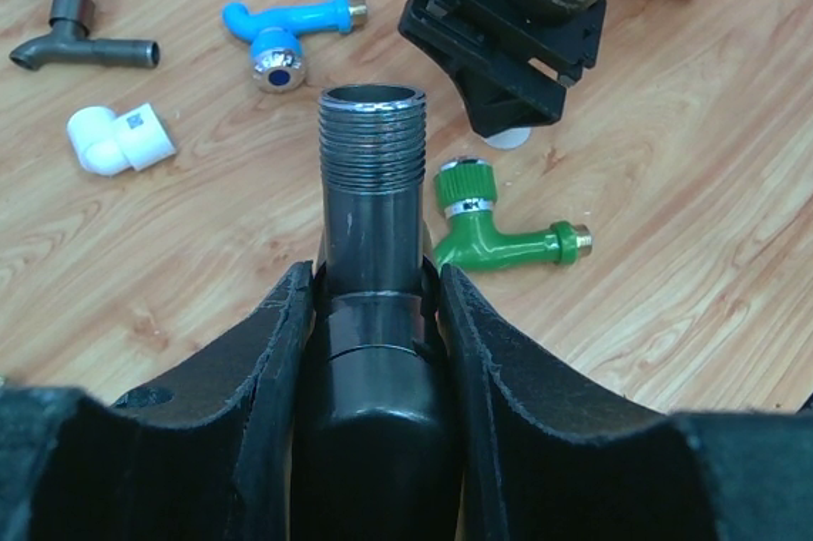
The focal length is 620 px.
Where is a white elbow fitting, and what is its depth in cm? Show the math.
Location: (118, 143)
Edges: (74, 146), (162, 129)
Span in pixels = √((162 - 74)² + (146 - 129)²) = 90 px
Physical span ≈ 5.8 cm
Depth = focal length · physical span / span in pixels = 620 · 5.8 / 90 = 40.0 cm
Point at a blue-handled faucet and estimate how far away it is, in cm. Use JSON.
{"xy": [269, 29], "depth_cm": 43.8}
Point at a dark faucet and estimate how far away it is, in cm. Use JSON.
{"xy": [64, 46], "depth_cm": 45.2}
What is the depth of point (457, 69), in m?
0.334
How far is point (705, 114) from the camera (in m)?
0.437
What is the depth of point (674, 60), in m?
0.460
